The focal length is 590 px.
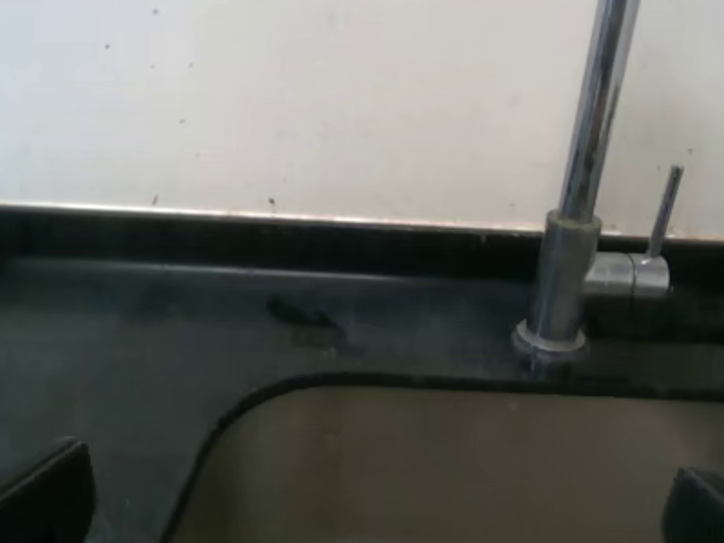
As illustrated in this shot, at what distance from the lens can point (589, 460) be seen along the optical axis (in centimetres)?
41.0

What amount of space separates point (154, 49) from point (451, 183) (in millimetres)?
258

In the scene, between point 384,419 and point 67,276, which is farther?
point 67,276

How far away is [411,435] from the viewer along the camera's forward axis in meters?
0.41

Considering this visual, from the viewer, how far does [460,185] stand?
0.50 meters

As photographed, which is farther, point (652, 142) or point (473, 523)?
point (652, 142)

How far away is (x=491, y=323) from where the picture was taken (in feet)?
1.50

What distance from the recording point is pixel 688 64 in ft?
1.49

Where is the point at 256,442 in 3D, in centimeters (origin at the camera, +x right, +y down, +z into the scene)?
(-6.5, 10.6, 36.7)

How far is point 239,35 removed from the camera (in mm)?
456

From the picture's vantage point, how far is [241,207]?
1.694ft

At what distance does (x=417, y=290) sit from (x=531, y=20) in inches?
8.92

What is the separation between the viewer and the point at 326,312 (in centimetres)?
46.4

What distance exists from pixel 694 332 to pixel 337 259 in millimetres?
293

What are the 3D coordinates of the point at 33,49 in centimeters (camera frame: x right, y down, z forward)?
(-25.6, -17.3, 46.9)

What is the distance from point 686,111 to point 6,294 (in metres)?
0.56

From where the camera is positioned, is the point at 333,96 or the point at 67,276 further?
the point at 67,276

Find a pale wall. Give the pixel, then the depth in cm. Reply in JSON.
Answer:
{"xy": [256, 55], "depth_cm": 46.2}
